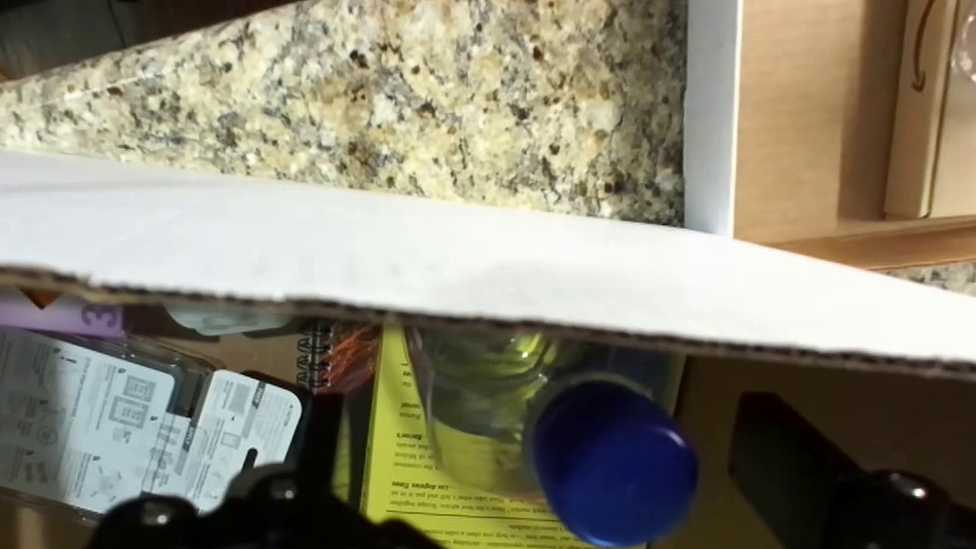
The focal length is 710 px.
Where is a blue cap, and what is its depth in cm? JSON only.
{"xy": [613, 459], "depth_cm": 13.5}
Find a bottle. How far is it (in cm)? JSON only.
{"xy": [551, 430], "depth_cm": 14.6}
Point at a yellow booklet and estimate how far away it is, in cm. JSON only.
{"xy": [505, 532], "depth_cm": 34.5}
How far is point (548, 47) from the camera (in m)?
0.326
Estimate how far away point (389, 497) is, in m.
0.337
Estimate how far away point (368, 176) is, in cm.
33.6
